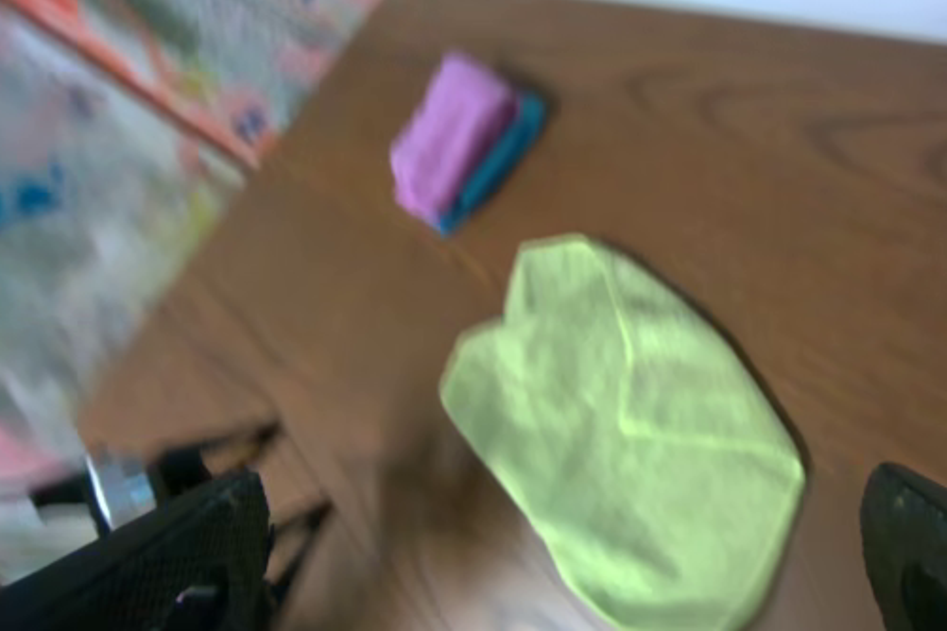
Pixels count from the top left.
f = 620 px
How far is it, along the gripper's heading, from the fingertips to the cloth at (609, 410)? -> 33.4 centimetres
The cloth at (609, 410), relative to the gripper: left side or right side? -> right
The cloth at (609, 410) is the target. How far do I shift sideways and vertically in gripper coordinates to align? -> right by 4.1 centimetres, down by 22.1 centimetres
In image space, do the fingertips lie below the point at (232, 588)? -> no
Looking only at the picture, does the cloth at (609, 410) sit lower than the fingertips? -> no
